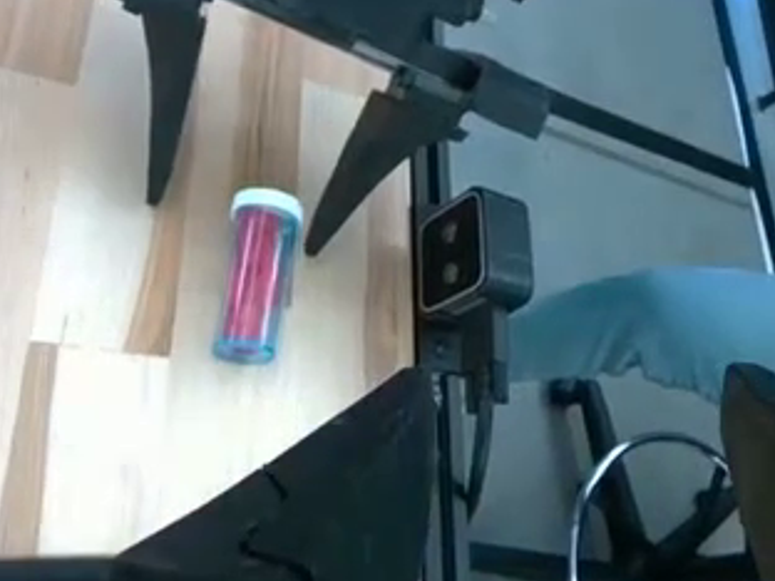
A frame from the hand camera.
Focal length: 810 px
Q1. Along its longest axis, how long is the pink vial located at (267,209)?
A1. 6.5 cm

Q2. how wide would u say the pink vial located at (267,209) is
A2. 2.3 cm

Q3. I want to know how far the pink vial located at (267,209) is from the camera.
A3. 30.5 cm

